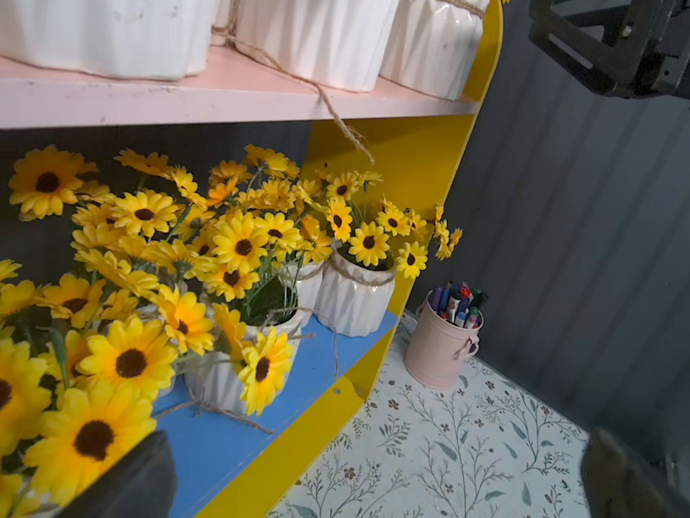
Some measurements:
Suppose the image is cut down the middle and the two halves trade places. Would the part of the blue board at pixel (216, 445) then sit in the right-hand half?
yes

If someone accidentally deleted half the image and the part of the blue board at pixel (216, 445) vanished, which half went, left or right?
left

